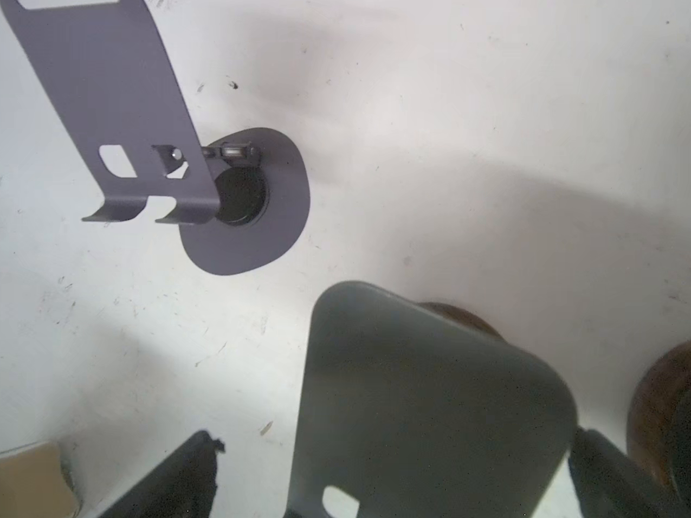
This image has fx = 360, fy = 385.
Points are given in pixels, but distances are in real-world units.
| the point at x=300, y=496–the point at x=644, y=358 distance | 153 mm |
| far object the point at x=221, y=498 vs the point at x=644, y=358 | the point at x=221, y=498 |
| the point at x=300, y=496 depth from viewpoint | 128 mm |
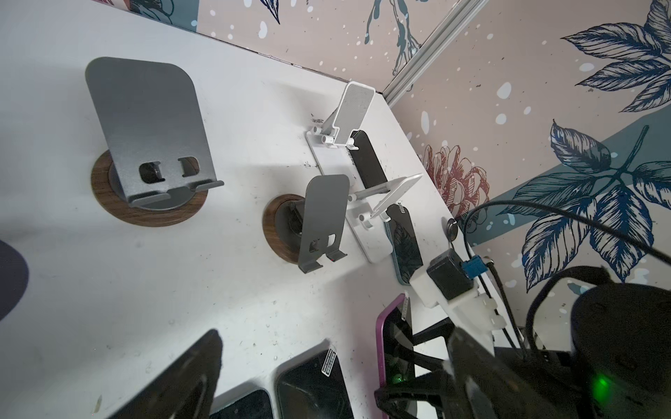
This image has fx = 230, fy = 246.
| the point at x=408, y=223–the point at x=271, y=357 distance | 331 mm |
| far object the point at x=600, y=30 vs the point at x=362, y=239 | the point at x=600, y=30 |
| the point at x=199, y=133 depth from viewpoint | 211 mm |
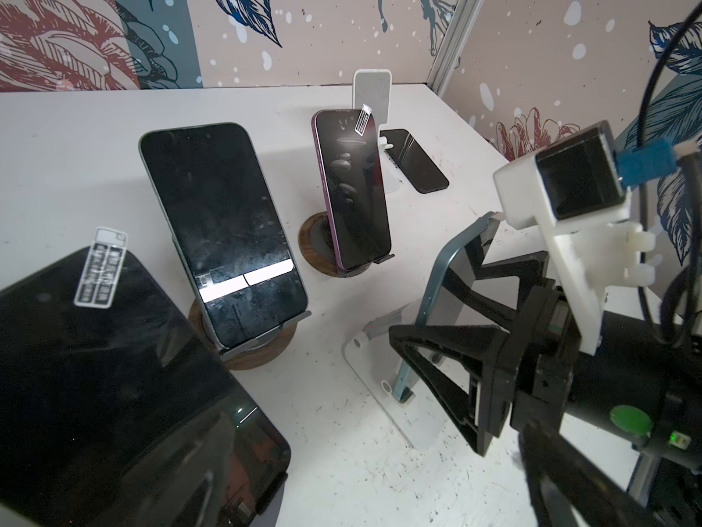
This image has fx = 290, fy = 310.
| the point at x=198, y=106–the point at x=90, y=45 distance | 139 mm |
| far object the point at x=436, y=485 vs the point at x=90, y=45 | the point at x=90, y=45 |
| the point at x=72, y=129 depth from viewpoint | 369 mm |
